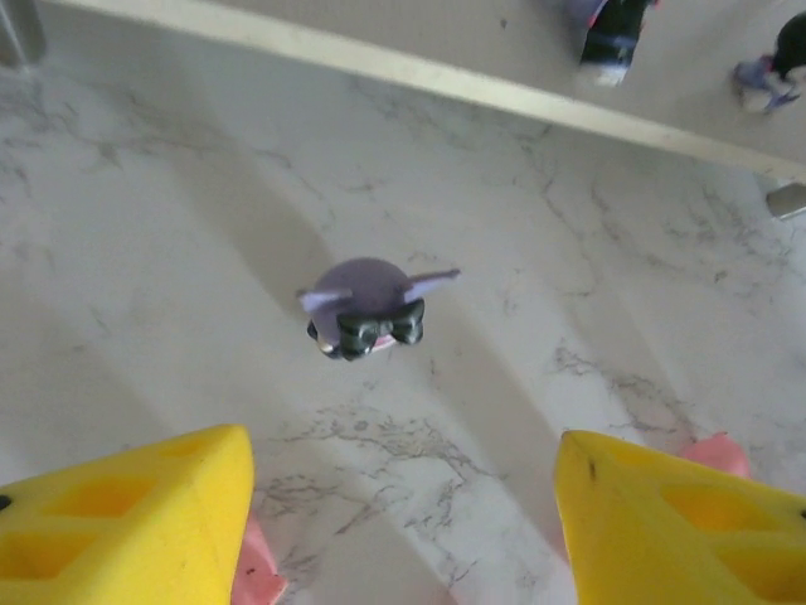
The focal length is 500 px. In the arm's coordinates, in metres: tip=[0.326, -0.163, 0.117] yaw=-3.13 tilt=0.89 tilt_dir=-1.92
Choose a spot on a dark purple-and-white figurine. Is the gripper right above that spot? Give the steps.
Dark purple-and-white figurine: pixel (365, 308)
Spot straight below the gripper: (295, 449)
Error right in the image ≈ 0.010 m
Error up in the image ≈ 0.045 m
Image right, in the arm's axes = (cos(yaw), sin(yaw)) = (cos(-3.13), sin(-3.13)) = (-1.000, -0.012)
Image up, in the arm's axes = (-sin(yaw), cos(yaw)) = (0.012, -1.000)
Move = error right × image right + error up × image up = 0.010 × (-1.000, -0.012) + 0.045 × (0.012, -1.000) = (-0.009, -0.045) m
Goal = tip + move = (0.326, -0.163) + (-0.009, -0.045) = (0.317, -0.208) m
Distance to move = √((-0.009)² + (-0.045)²) = 0.046 m
Lined up (within 0.02 m)? 0.046 ≥ 0.02, so no
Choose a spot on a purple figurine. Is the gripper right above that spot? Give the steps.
Purple figurine: pixel (768, 82)
Spot straight below the gripper: (295, 449)
Error right in the image ≈ 0.200 m
Error up in the image ≈ 0.175 m
Image right, in the arm's axes = (cos(yaw), sin(yaw)) = (cos(-3.13), sin(-3.13)) = (-1.000, -0.012)
Image up, in the arm's axes = (-sin(yaw), cos(yaw)) = (0.012, -1.000)
Move = error right × image right + error up × image up = 0.200 × (-1.000, -0.012) + 0.175 × (0.012, -1.000) = (-0.198, -0.177) m
Goal = tip + move = (0.326, -0.163) + (-0.198, -0.177) = (0.128, -0.340) m
Distance to move = √((-0.198)² + (-0.177)²) = 0.266 m
Lined up (within 0.02 m)? 0.266 ≥ 0.02, so no
